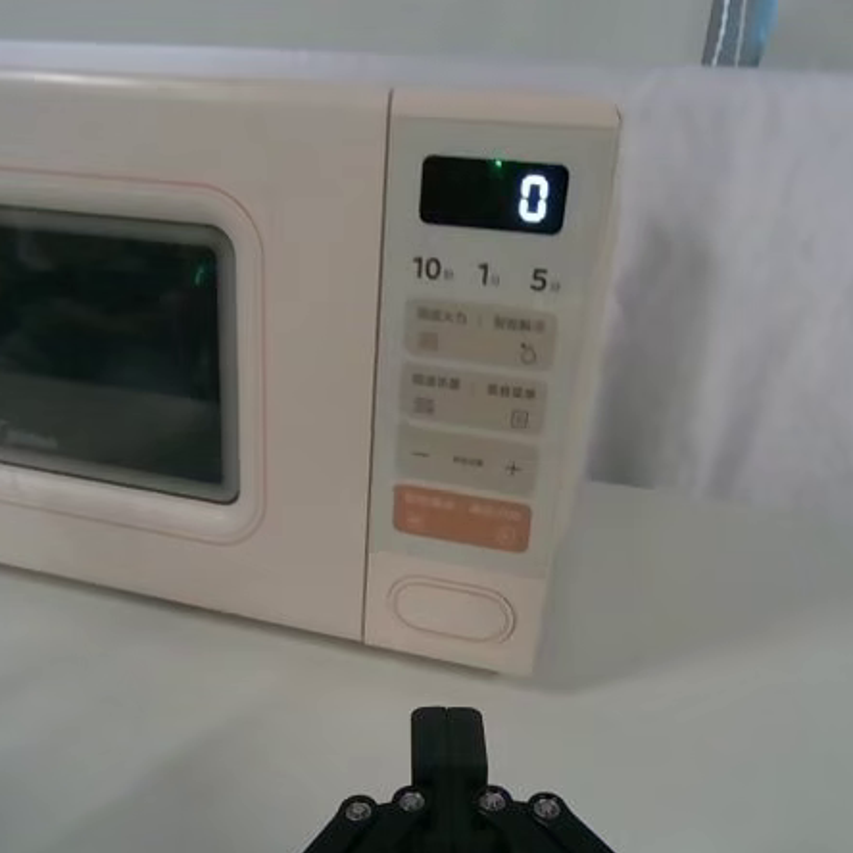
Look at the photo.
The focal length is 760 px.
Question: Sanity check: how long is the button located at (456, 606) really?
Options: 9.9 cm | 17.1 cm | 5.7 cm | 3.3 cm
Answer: 5.7 cm

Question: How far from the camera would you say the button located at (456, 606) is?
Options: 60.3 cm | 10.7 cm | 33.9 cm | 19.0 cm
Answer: 33.9 cm

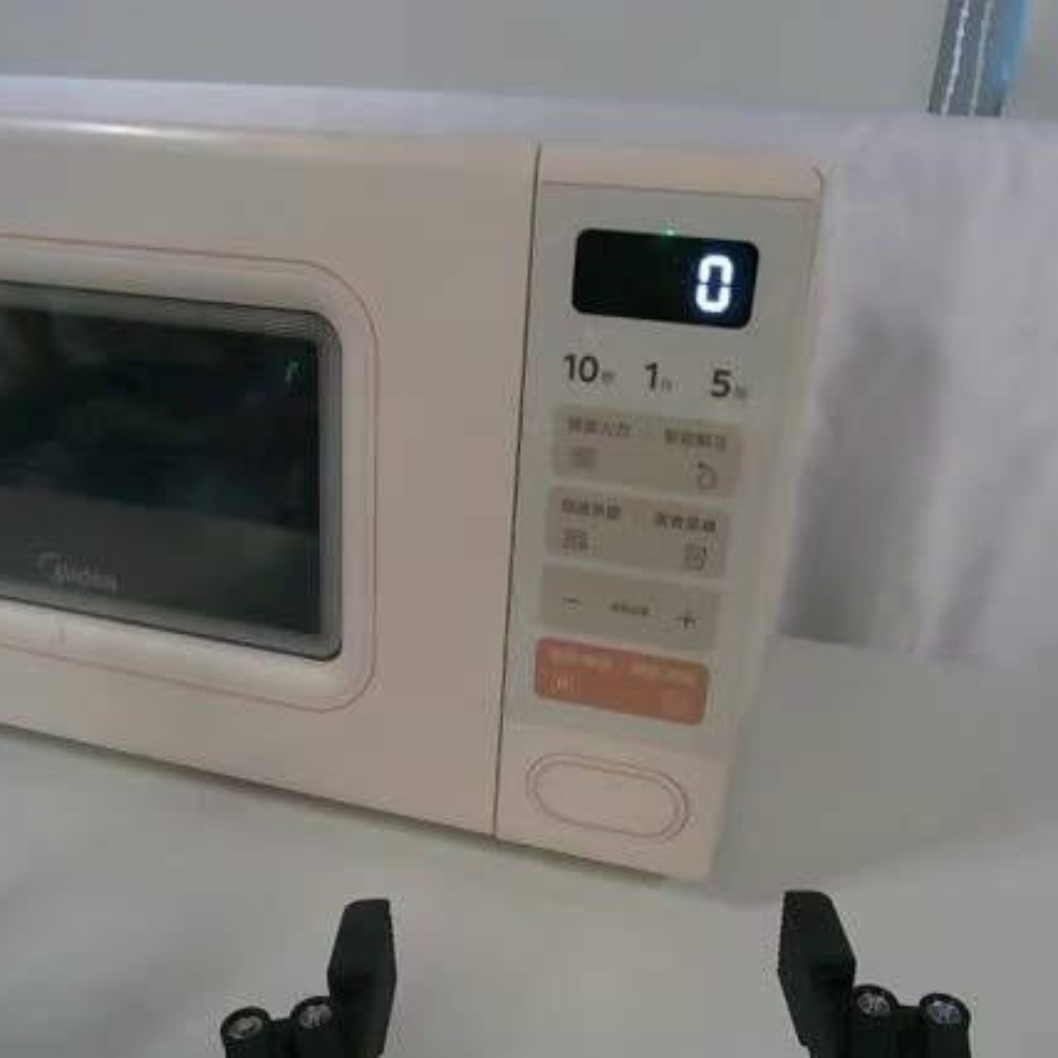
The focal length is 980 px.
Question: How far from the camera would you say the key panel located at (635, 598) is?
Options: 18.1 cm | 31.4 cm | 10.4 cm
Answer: 31.4 cm

